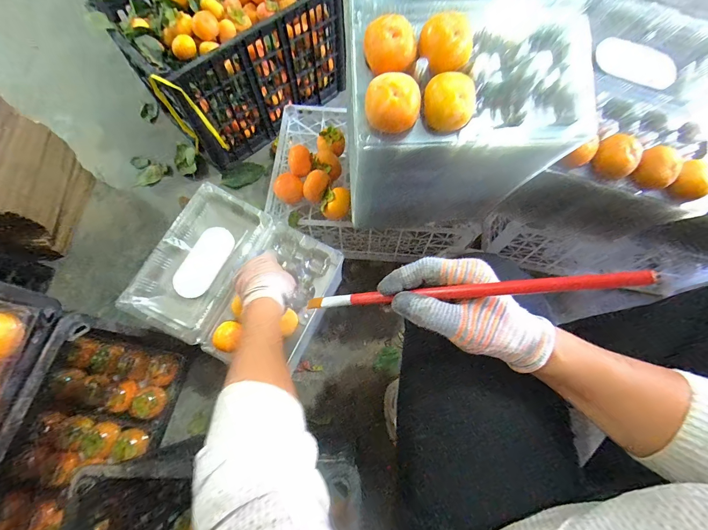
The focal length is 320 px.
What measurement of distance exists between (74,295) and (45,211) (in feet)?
0.692

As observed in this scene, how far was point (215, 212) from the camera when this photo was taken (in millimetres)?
600

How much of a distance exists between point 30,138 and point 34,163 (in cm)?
5.6

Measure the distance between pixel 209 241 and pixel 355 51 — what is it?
1.368 feet

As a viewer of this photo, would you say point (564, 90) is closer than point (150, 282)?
Yes

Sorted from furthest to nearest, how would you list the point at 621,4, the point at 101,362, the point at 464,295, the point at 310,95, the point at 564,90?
the point at 310,95, the point at 101,362, the point at 621,4, the point at 564,90, the point at 464,295

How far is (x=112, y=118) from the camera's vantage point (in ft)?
3.300

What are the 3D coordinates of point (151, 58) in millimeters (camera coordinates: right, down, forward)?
(-442, -452, 697)

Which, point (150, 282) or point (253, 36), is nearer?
point (150, 282)

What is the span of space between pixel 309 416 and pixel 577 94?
0.700 m

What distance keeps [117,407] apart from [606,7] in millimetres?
1123

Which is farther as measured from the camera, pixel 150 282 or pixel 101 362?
pixel 101 362

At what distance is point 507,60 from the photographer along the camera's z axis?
1.201 ft

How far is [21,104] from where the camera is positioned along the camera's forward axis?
3.563 ft

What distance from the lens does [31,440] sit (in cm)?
59.9

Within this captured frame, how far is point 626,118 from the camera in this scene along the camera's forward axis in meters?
0.491

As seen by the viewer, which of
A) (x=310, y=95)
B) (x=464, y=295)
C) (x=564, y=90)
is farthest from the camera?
(x=310, y=95)

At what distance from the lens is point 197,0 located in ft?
2.469

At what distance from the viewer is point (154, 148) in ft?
3.103

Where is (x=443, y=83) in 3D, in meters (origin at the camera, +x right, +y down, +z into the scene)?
(0.090, -0.182, 0.320)

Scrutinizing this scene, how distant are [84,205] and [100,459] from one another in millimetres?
627

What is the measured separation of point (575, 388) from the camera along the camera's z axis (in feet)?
0.882

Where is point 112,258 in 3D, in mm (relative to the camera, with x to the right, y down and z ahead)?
(-623, -17, 823)
